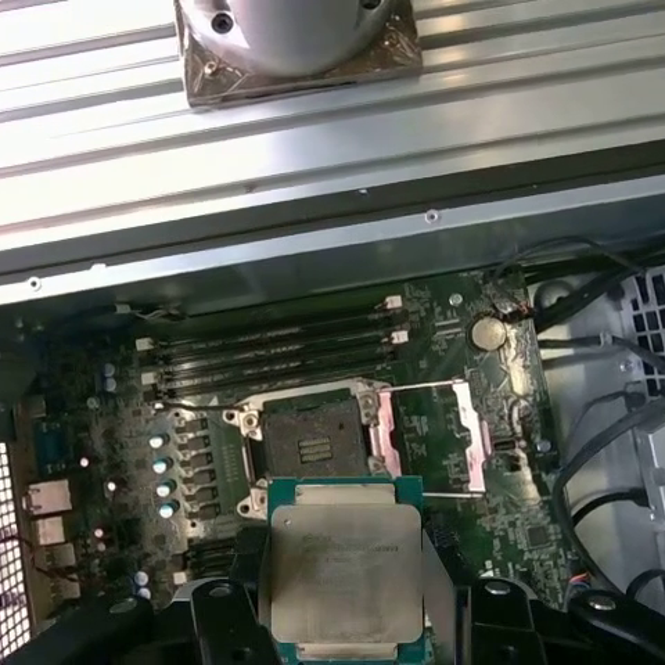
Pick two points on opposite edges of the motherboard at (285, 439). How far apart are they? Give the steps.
Physical size ≈ 30.7 cm
Opposite edges: (33, 440), (553, 439)
Size in pixels = √((553 − 33)² + (440 − 439)²) = 520 px
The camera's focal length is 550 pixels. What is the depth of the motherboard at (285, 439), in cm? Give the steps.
Depth = focal length × physical size / size in pixels = 550 × 30.7 / 520 = 32.5 cm
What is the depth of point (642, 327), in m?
0.327
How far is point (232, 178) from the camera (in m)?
0.368
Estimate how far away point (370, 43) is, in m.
0.358
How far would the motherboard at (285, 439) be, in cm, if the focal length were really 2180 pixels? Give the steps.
Depth = focal length × physical size / size in pixels = 2180 × 30.7 / 520 = 128.7 cm
